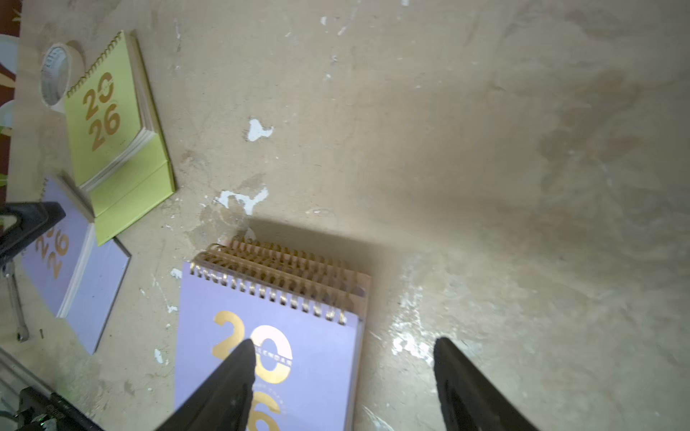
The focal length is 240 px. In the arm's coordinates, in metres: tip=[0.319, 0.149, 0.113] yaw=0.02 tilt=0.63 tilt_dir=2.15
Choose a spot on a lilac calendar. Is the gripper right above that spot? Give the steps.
Lilac calendar: pixel (305, 346)
Going straight down, the gripper lands at: (392, 292)
Offset right in the picture ≈ -0.047 m
Offset up in the picture ≈ -0.025 m
Picture right, in the arm's axes = (cos(yaw), sin(yaw)) = (cos(0.02), sin(0.02)) = (1.000, 0.020)
Picture up, in the arm's axes = (-sin(yaw), cos(yaw)) = (-0.020, 1.000)
Move = offset right * picture right + offset up * picture up = -0.047 * (1.000, 0.020) + (-0.025) * (-0.020, 1.000) = (-0.046, -0.026) m
Goal = tip + move = (0.319, 0.149) + (-0.046, -0.026) = (0.273, 0.123) m
Distance to move = sqrt((-0.046)^2 + (-0.026)^2) = 0.053 m
Lined up (within 0.02 m)? 0.053 >= 0.02, so no
